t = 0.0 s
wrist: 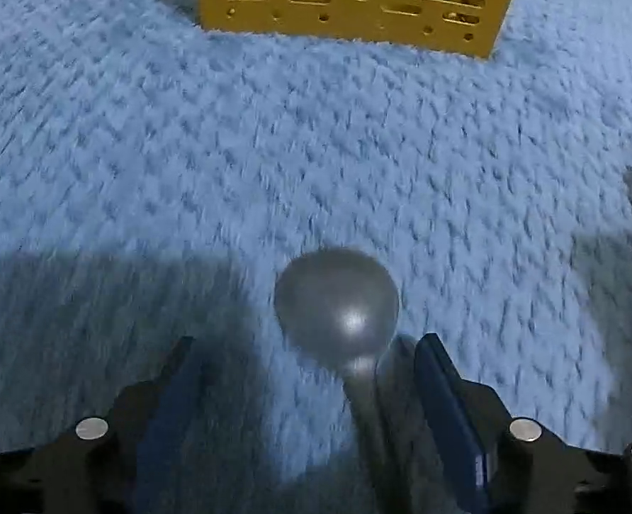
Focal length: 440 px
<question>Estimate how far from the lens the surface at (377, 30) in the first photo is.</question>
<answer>192 mm</answer>
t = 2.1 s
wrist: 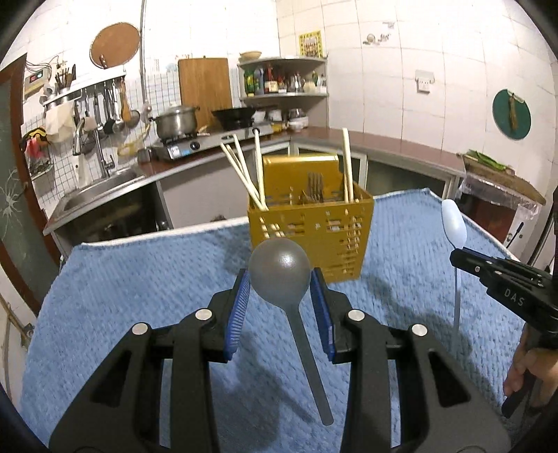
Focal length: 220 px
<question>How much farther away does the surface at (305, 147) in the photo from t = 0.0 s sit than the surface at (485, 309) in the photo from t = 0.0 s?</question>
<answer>24 mm</answer>
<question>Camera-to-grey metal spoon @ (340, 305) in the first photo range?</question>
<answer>123 mm</answer>
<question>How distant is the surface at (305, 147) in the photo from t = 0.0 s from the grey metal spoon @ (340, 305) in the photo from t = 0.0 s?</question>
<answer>67 mm</answer>
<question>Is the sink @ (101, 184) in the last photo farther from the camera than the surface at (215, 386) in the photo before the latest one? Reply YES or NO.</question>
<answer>YES</answer>
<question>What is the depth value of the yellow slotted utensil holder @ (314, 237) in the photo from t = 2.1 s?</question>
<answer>253 mm</answer>
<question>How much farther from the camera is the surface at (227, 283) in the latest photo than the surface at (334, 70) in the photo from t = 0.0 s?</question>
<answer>123 mm</answer>
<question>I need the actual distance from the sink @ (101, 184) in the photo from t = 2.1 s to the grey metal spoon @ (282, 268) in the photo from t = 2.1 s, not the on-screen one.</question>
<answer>1237 mm</answer>
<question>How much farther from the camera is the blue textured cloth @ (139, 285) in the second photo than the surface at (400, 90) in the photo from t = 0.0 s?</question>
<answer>113 mm</answer>
